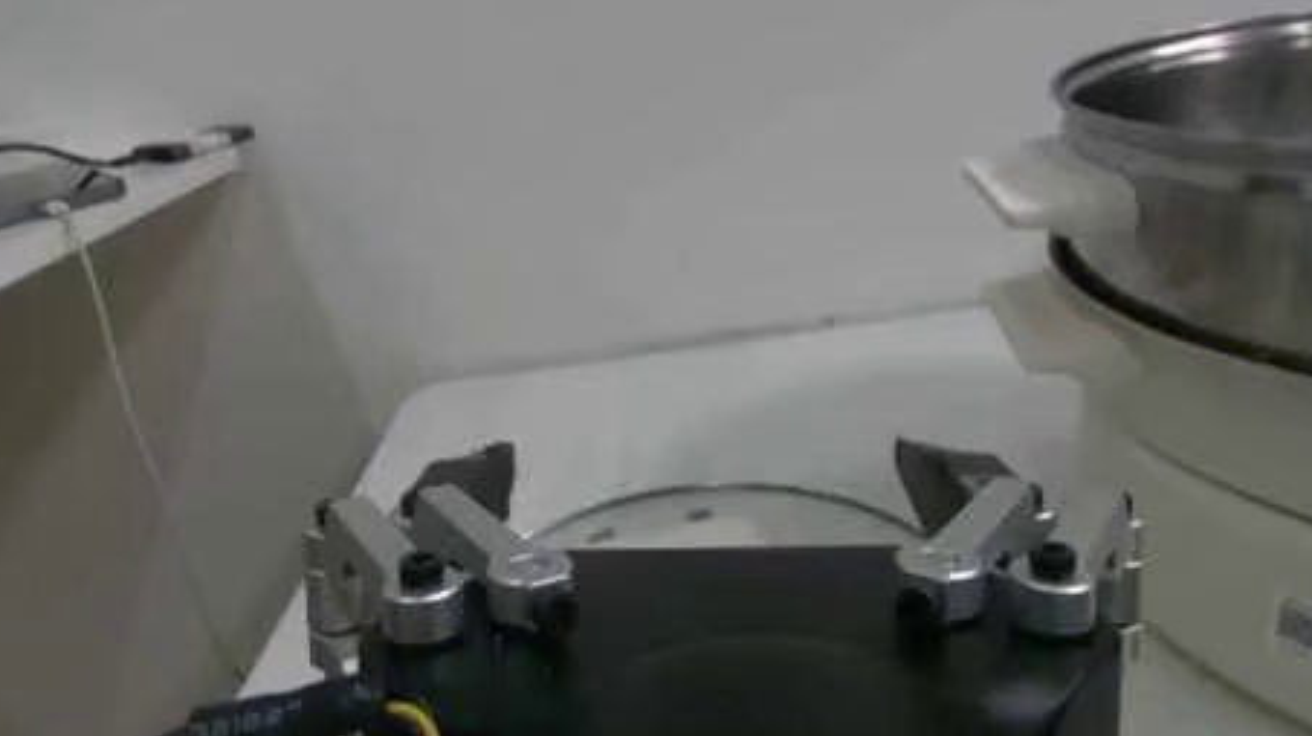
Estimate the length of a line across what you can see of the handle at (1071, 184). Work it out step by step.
True size ≈ 4.9 cm
Endpoints: (983, 196), (1121, 178)
Size in the image = √((1121 - 983)² + (196 - 178)²) = 139 px
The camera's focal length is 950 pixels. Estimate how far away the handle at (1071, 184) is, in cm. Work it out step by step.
Distance = focal length · true size / size in the image = 950 · 4.9 / 139 = 33.5 cm
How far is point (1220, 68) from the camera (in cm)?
47.7
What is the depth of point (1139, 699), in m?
0.365
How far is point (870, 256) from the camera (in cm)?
73.6
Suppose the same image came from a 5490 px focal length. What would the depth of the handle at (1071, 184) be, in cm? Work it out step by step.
Distance = focal length · true size / size in the image = 5490 · 4.9 / 139 = 193.5 cm
